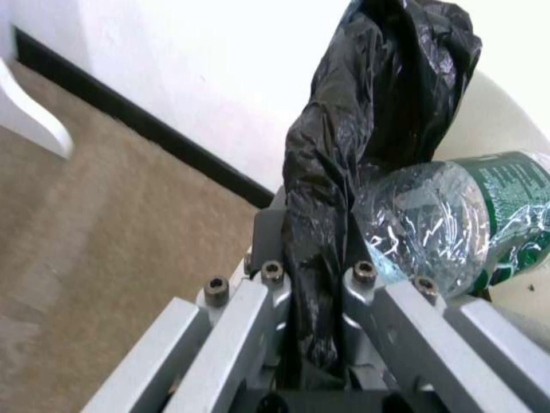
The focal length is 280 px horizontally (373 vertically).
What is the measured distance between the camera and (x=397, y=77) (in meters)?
0.14

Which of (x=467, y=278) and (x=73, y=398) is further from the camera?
(x=73, y=398)

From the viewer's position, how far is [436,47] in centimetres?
13.2

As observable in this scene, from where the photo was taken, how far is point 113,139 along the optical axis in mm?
556

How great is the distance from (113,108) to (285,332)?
1.951 feet

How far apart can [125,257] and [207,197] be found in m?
0.20

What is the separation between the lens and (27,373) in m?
0.37

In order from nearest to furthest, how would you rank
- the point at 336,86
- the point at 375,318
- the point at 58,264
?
the point at 375,318, the point at 336,86, the point at 58,264

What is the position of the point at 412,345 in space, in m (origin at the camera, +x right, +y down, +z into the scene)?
(0.034, 0.026, 0.070)

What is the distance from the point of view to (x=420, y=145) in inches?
5.99

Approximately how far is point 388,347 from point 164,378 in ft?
0.20

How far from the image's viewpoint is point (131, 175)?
0.55m

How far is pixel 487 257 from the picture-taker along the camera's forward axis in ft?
0.48

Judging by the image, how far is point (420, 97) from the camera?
0.458ft

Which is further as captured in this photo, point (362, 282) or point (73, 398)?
point (73, 398)

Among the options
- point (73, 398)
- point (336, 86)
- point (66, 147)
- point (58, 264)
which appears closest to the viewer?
point (336, 86)

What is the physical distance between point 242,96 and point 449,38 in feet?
1.43

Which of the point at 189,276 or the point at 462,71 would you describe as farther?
the point at 189,276

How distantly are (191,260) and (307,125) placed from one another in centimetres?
48.8

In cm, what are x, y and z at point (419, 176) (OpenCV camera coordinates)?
(7.9, -1.2, 15.4)

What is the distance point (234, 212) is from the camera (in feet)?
2.15

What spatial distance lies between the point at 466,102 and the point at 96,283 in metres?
0.51

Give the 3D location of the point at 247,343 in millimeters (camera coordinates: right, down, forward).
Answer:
(-7, 26, 70)
